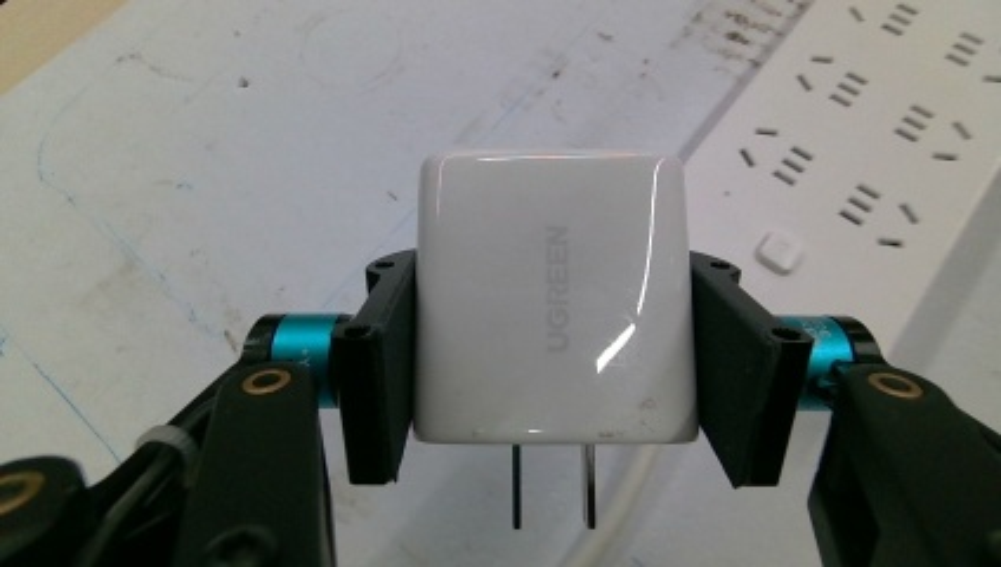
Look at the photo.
What gripper opening do I need for the white UGREEN charger block near (x=558, y=355)? (Unit: centimetres)
=> 4.8cm
how far between the white power strip near (x=846, y=159) and the white UGREEN charger block near (x=558, y=355)
(Unit: centimetres)
=> 15.7cm
I want the one farther from the camera, the white power strip near (x=846, y=159) or the white UGREEN charger block near (x=558, y=355).
=> The white power strip
